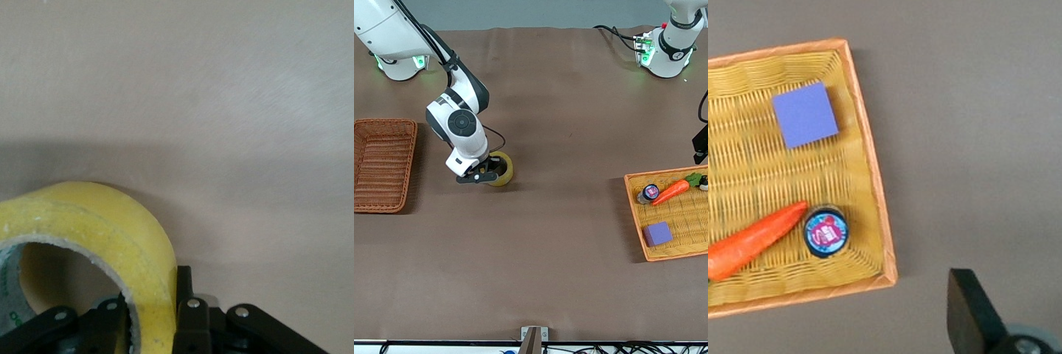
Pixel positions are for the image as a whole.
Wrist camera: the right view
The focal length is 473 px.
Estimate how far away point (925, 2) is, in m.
0.606
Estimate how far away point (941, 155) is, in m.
0.596
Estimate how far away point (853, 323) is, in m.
0.578
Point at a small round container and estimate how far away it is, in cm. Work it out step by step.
Pixel: (826, 231)
Edges: (826, 208), (826, 257)
Size in pixels = 257 - 208 = 49 px
Actual size: about 5.1 cm
Depth = focal length * actual size / size in pixels = 473 * 5.1 / 49 = 49.2 cm
